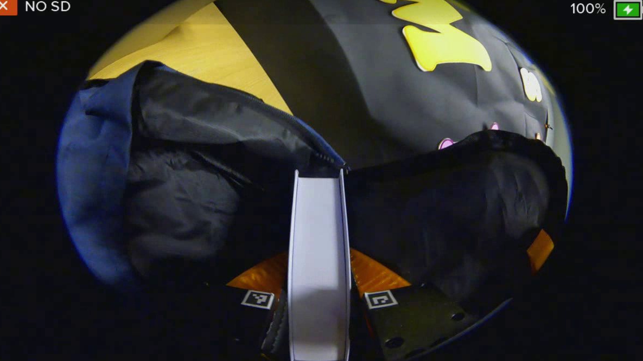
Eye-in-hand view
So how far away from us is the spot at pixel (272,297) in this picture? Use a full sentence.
The depth of the spot at pixel (272,297) is 2.5 inches.
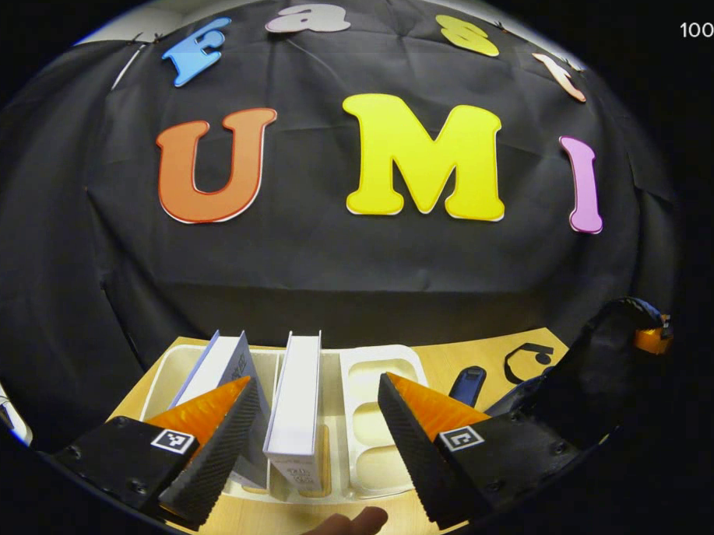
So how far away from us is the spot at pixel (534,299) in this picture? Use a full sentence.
The depth of the spot at pixel (534,299) is 23.3 inches.
